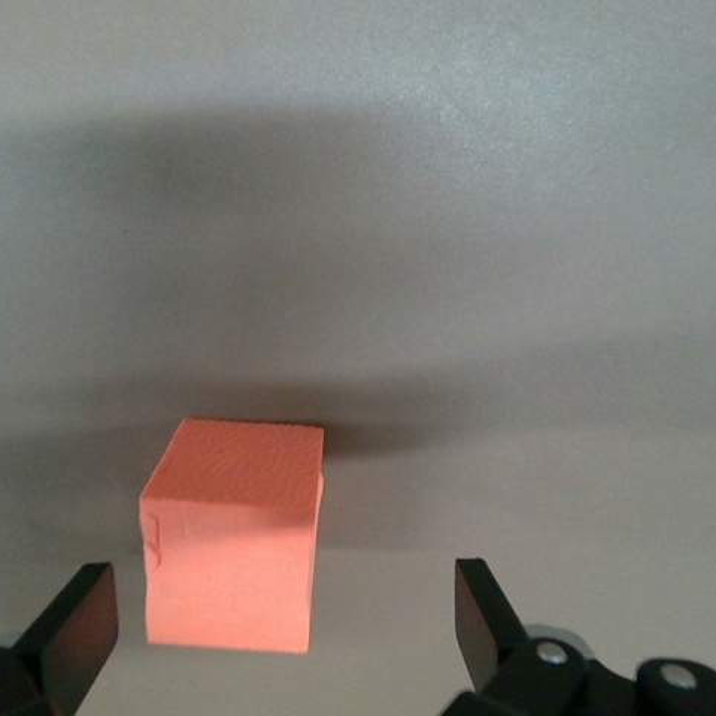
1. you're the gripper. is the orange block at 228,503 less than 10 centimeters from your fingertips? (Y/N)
Y.
